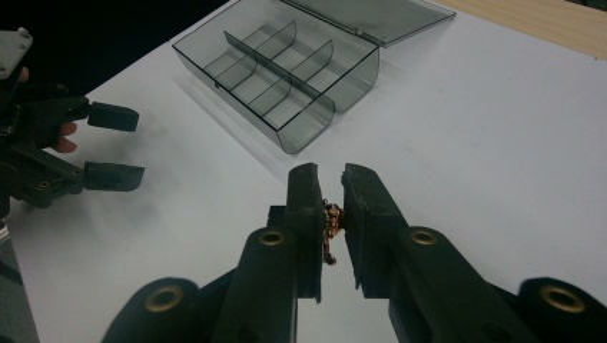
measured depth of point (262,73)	0.338 m
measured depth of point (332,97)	0.263 m
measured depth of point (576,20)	0.302 m
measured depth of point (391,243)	0.075 m
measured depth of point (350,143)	0.277 m
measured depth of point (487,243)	0.214 m
